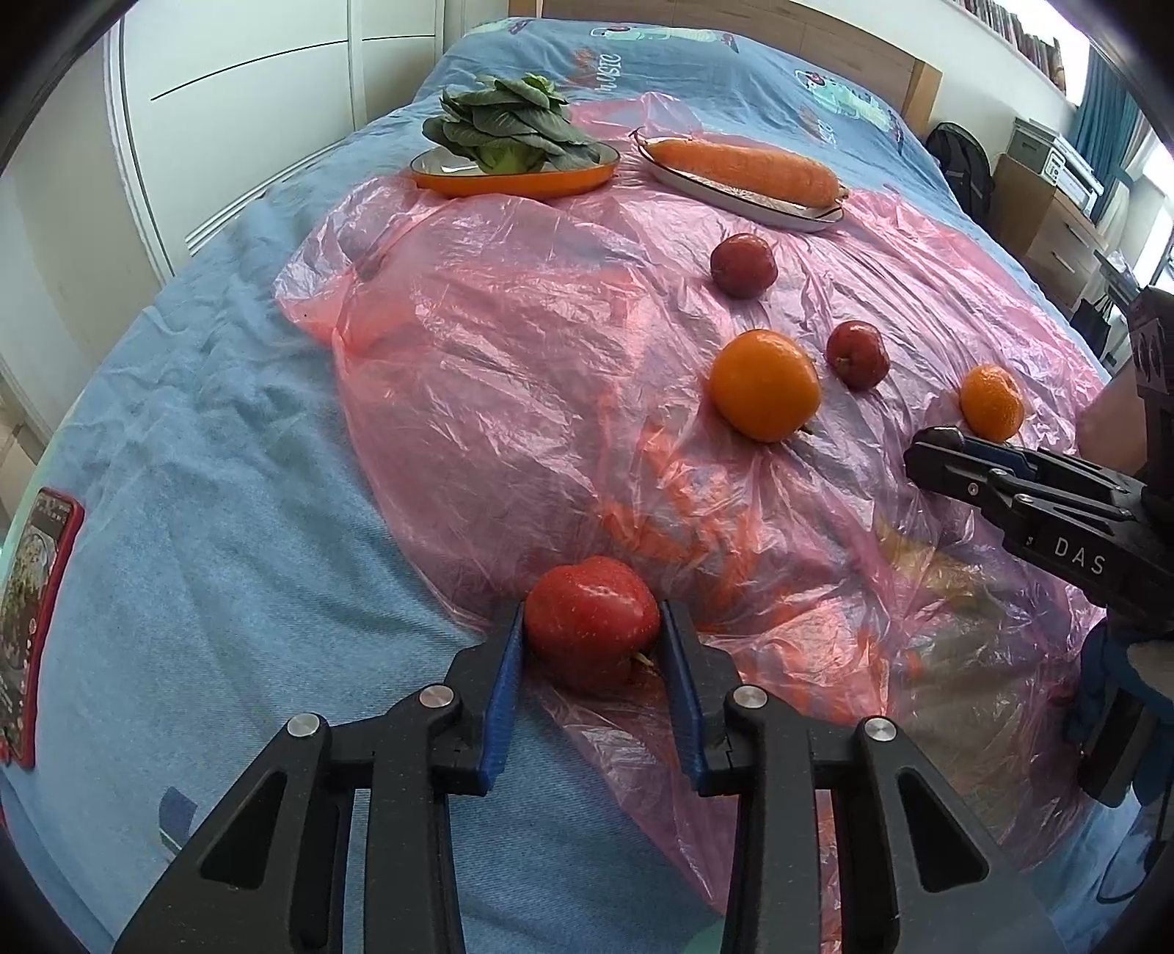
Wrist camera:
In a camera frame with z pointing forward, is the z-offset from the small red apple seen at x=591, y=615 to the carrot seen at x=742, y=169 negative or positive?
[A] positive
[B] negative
[A] positive

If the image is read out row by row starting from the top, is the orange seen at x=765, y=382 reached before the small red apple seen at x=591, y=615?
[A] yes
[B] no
[A] yes

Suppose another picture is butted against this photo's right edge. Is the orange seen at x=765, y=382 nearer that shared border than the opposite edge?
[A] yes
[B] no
[A] yes

